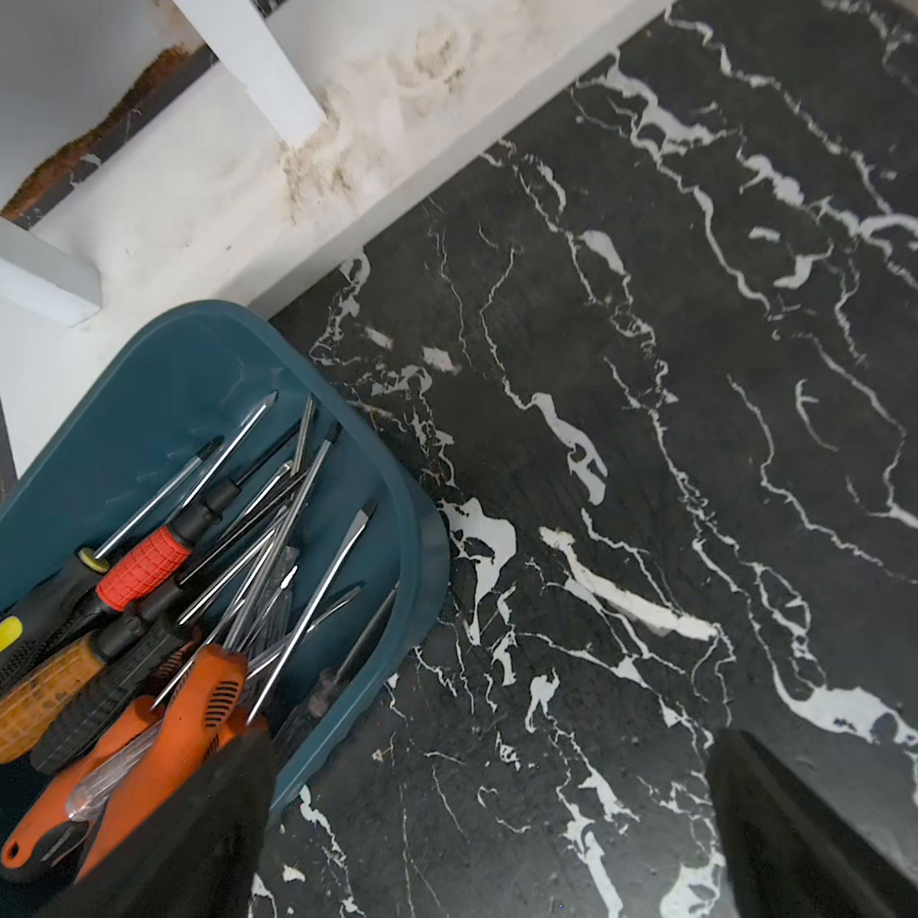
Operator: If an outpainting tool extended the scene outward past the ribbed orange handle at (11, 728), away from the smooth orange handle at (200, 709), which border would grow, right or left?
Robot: Left
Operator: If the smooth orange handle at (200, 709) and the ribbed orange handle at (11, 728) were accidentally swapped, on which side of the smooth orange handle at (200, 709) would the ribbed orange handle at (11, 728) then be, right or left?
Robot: Right
